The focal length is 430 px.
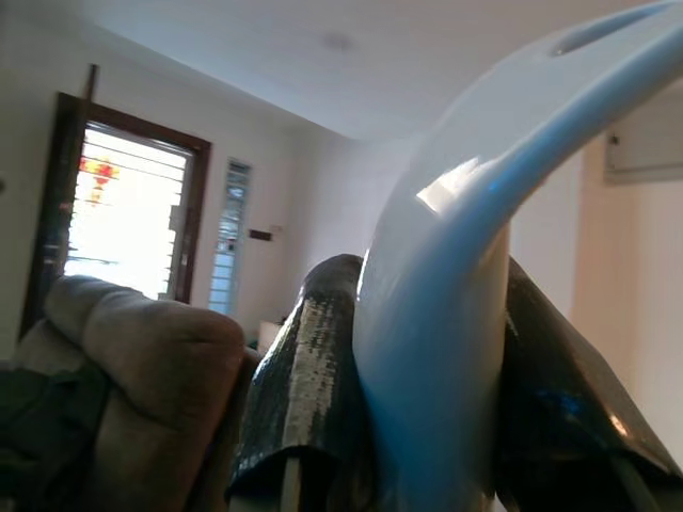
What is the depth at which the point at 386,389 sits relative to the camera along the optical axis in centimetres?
5.7

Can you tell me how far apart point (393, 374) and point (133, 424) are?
92.6 cm

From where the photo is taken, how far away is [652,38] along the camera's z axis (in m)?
0.06

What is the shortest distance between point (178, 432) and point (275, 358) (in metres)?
0.85

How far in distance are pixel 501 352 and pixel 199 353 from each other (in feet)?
2.72

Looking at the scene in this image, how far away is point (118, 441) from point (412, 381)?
0.93m

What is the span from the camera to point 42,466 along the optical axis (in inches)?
30.40

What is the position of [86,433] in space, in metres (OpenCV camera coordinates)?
(-0.478, 0.346, 0.818)

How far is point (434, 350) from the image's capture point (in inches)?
2.13

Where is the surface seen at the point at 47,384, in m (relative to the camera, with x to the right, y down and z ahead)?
(-0.598, 0.274, 0.885)

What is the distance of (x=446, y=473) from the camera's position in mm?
59

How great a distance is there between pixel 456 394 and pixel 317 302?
0.96 inches

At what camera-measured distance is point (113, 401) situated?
2.834 ft

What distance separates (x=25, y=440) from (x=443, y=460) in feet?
3.27

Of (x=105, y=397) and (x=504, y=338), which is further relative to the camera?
(x=105, y=397)

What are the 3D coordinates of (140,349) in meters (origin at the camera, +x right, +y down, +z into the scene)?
(-0.390, 0.193, 0.847)

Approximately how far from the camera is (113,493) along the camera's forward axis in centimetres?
78.2

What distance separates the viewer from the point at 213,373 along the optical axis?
2.685ft

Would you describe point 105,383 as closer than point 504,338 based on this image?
No

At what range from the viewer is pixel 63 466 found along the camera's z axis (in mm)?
777

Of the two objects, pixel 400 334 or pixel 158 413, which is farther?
pixel 158 413
